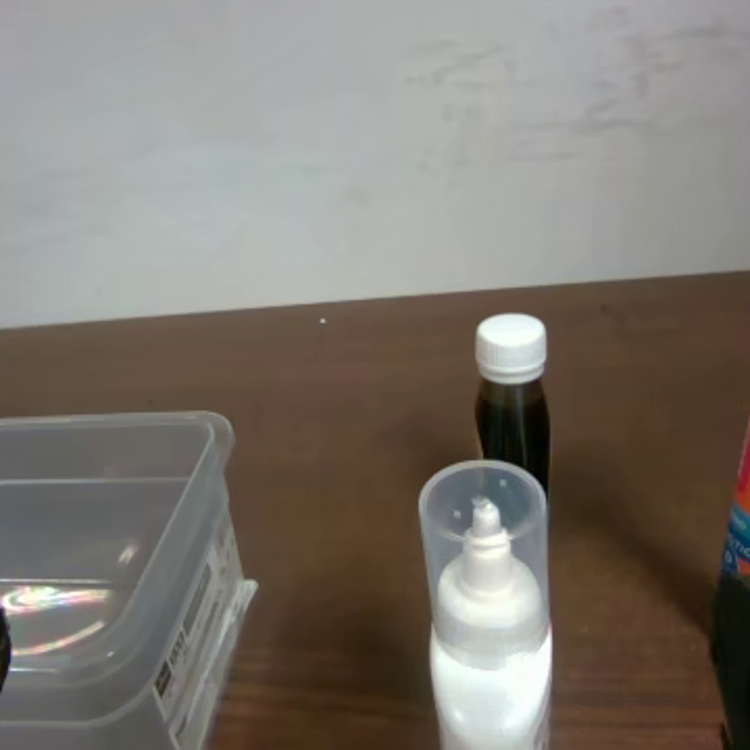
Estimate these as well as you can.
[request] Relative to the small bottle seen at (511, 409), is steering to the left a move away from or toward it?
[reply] Away from
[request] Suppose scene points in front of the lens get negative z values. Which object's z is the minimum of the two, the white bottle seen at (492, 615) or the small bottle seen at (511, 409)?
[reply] The small bottle
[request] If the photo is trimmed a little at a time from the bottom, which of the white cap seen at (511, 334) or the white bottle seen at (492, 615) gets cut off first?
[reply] The white bottle
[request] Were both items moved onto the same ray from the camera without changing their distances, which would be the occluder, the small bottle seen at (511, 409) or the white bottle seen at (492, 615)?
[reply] The white bottle
